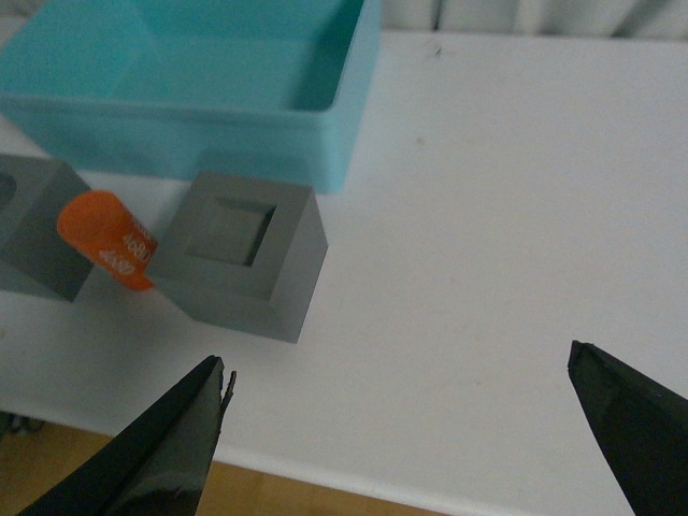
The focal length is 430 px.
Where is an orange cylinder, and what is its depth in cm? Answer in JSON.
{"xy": [97, 225], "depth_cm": 30.2}
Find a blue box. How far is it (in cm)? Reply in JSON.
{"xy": [166, 70], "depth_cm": 51.4}
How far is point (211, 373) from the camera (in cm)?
9.2
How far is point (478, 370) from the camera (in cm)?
31.3
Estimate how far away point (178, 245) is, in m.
0.285
